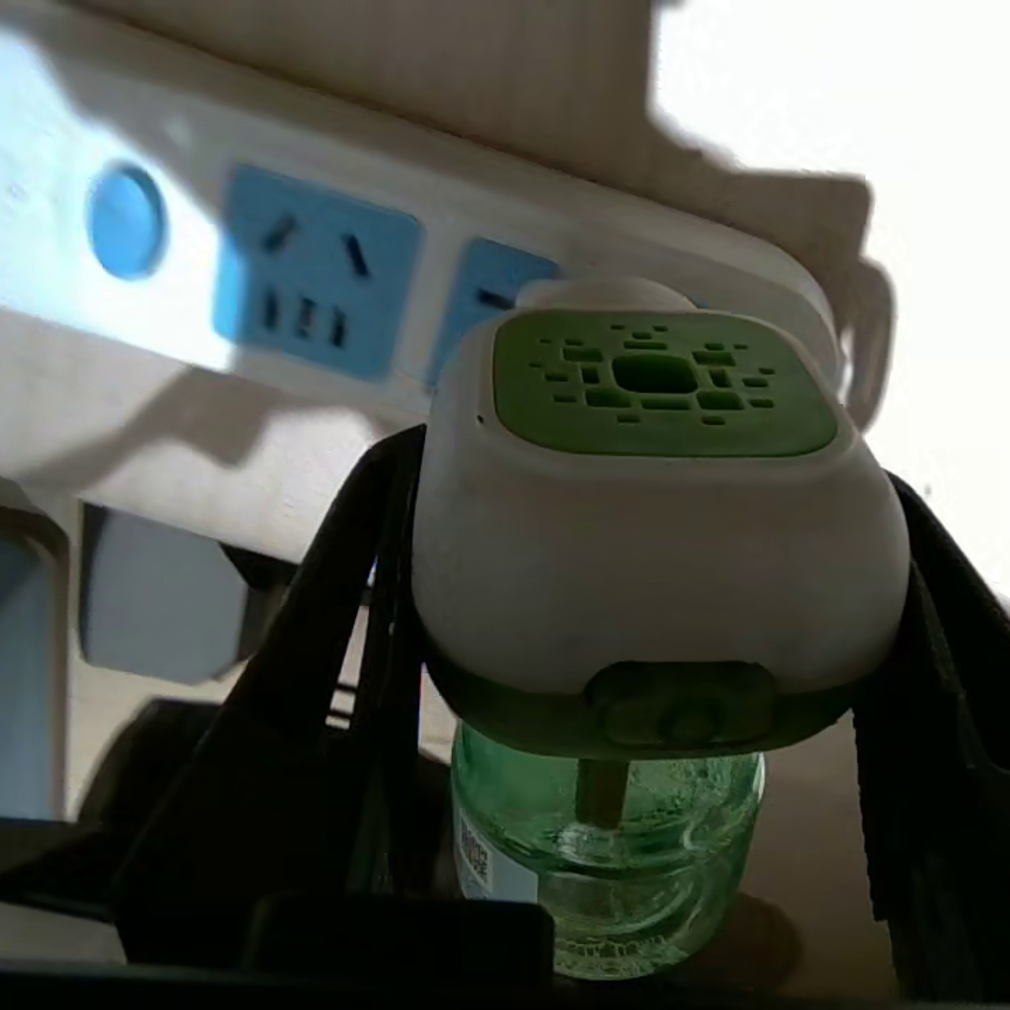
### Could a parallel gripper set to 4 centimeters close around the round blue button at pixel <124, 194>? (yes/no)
Yes

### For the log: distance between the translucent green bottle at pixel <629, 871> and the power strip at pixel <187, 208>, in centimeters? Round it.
approx 14 centimeters

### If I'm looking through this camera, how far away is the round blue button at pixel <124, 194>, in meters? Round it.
0.17 meters or so.

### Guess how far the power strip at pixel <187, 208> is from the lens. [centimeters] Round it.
Roughly 17 centimeters from the viewpoint.

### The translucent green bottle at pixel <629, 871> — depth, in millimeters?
About 119 millimeters from the camera.

